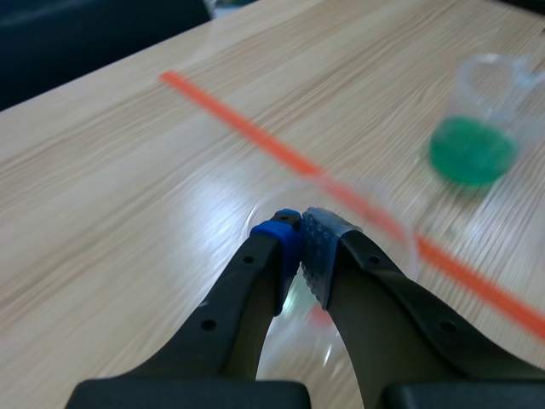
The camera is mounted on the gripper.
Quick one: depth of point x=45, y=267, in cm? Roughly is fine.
26cm.
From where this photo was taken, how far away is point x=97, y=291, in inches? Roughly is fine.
10in.
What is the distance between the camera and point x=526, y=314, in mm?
250mm.
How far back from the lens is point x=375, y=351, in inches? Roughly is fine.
3in.
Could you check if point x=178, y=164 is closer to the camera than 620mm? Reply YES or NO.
YES.
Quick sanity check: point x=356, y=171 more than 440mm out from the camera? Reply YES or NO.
NO.
